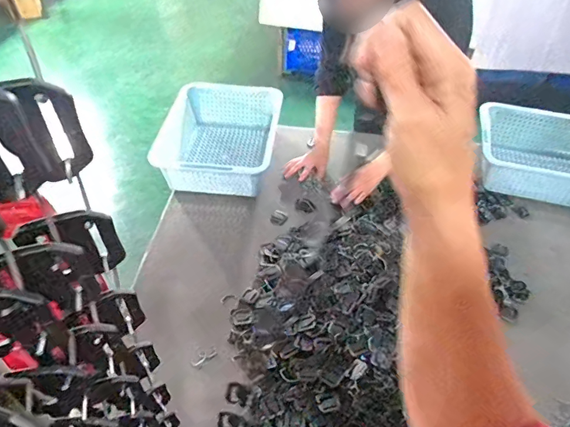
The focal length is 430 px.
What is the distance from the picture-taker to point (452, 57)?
0.743 feet

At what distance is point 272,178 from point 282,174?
46 mm

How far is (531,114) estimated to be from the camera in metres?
1.355

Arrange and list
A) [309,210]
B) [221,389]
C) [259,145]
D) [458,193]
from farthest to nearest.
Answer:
[259,145], [309,210], [221,389], [458,193]

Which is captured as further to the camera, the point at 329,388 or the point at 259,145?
the point at 259,145

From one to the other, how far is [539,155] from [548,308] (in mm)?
544

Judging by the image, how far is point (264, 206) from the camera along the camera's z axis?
114.7 cm

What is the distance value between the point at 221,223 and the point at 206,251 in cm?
9.8

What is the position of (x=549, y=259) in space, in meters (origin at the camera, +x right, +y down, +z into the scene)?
(0.678, 0.118, 1.114)

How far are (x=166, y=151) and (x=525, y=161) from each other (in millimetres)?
1136

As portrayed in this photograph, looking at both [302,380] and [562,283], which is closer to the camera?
[302,380]

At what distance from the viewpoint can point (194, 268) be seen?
99.4cm

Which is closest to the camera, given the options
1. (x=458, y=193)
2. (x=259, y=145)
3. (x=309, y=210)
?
(x=458, y=193)

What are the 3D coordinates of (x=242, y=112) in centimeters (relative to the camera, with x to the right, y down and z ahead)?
(-13.4, -31.3, 135.0)

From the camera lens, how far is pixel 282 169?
4.135 feet

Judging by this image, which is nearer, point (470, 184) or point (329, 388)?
point (470, 184)

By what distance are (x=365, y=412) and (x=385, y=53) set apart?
2.221ft

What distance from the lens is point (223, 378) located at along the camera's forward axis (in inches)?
31.06

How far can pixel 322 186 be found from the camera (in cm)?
114.1

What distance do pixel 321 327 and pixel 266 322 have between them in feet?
0.372

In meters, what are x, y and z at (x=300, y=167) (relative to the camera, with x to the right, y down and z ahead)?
(0.045, -0.130, 1.228)

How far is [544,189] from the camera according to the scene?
1.188 m

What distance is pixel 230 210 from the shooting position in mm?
1141
